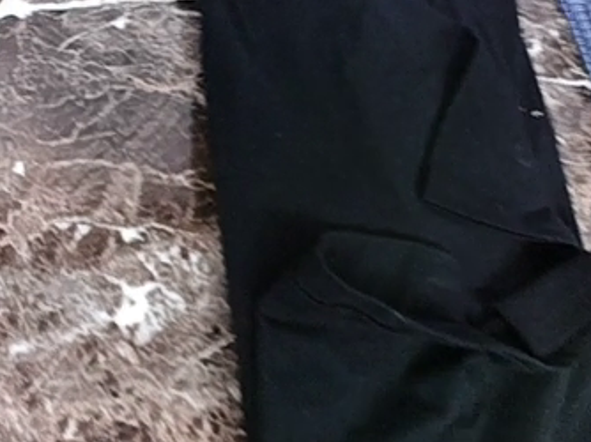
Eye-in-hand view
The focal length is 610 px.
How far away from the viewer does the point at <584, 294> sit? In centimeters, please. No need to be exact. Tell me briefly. Looking through the camera, the point at <584, 294> is about 33 cm away.
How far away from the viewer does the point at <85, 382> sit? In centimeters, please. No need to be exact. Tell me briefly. Looking through the camera, the point at <85, 382> is about 25 cm away.
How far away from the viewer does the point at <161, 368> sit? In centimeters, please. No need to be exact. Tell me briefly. Looking through the camera, the point at <161, 368> is about 27 cm away.
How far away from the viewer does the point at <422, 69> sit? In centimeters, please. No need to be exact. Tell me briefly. Looking through the camera, the point at <422, 69> is about 36 cm away.
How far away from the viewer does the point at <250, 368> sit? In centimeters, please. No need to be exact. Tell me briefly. Looking through the camera, the point at <250, 368> is about 26 cm away.
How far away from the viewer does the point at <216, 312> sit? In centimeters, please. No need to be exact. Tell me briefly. Looking through the camera, the point at <216, 312> is about 28 cm away.
